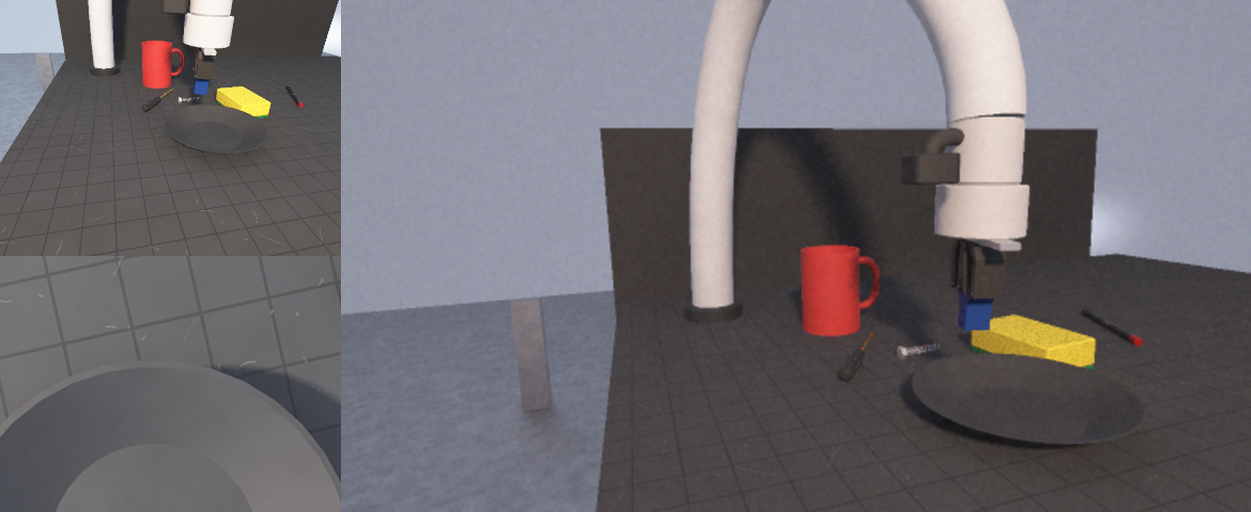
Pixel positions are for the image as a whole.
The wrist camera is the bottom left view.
Input: Tell me the distance from the viewpoint to the plate @ (132, 487).
Output: approx. 19.0 centimetres
Input: Say the depth of point (123, 429).
Output: approx. 18.6 centimetres
Input: Taking depth into account, what's the distance between the plate @ (132, 487) and point (14, 399)?
Output: approx. 7.1 centimetres
Input: Measure how far point (214, 375) and point (217, 297) are from each other.
Output: approx. 4.6 centimetres
Input: I'd like the distance from the camera to point (214, 375).
Output: approx. 17.0 centimetres
